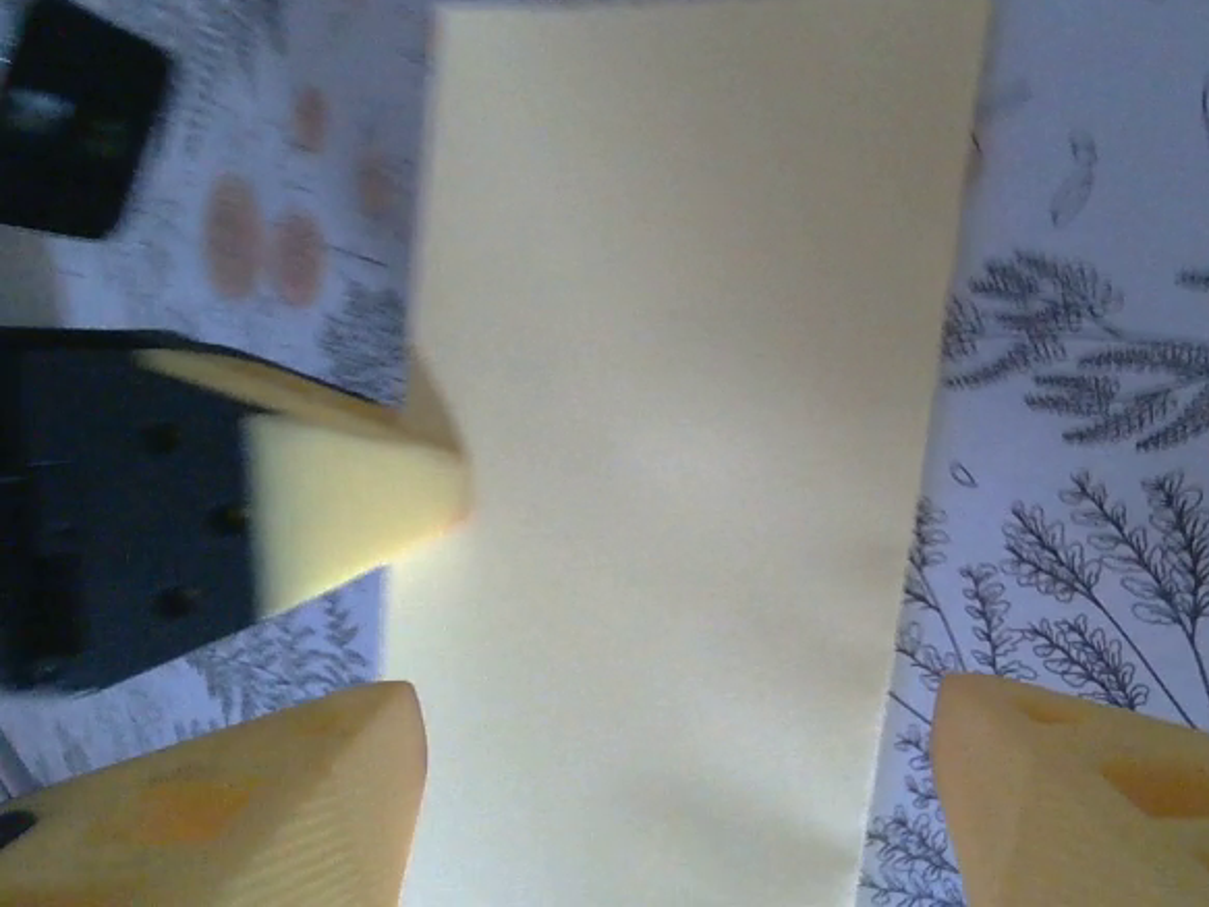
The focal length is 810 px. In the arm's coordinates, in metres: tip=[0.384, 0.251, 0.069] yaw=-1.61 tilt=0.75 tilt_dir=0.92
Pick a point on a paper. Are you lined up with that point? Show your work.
Paper: at (689, 248)
Spot straight below the gripper: (874, 606)
Error right in the image: about -0.035 m
Error up in the image: about 0.064 m
Image right, in the arm's axes = (cos(yaw), sin(yaw)) = (cos(-1.61), sin(-1.61)) = (-0.039, -0.999)
Image up, in the arm's axes = (-sin(yaw), cos(yaw)) = (0.999, -0.039)
Move = error right * image right + error up * image up = -0.035 * (-0.039, -0.999) + 0.064 * (0.999, -0.039) = (0.065, 0.032) m
Target = tip + move = (0.384, 0.251) + (0.065, 0.032) = (0.449, 0.283) m
Length of the move = sqrt(0.065^2 + 0.032^2) = 0.072 m
Lined up (within 0.02 m)? 0.072 >= 0.02, so no
